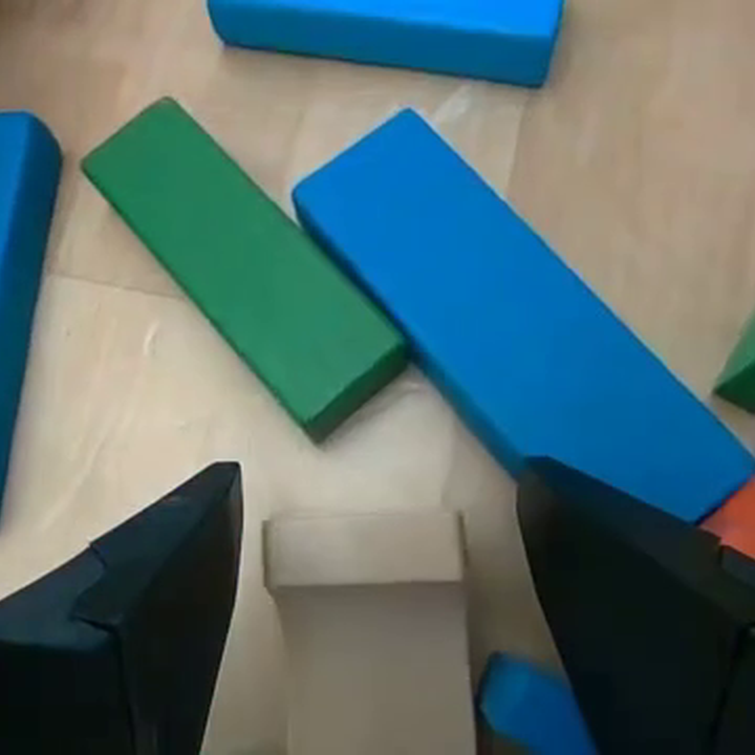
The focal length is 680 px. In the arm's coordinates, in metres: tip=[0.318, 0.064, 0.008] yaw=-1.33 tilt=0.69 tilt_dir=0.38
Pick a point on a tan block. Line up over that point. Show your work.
Tan block: pixel (368, 550)
Going straight down, the gripper lands at: (378, 502)
Offset right in the image ≈ -0.002 m
Offset up in the image ≈ -0.008 m
Image right, in the arm's axes = (cos(yaw), sin(yaw)) = (cos(-1.33), sin(-1.33)) = (0.238, -0.971)
Image up, in the arm's axes = (-sin(yaw), cos(yaw)) = (0.971, 0.238)
Move = offset right × image right + offset up × image up = -0.002 × (0.238, -0.971) + (-0.008) × (0.971, 0.238) = (-0.008, 0.000) m
New position = tip + move = (0.318, 0.064) + (-0.008, 0.000) = (0.310, 0.064) m
Length of the move = √((-0.008)² + 0.000²) = 0.008 m
Already lined up (within 0.02 m)? 0.008 < 0.02, so yes
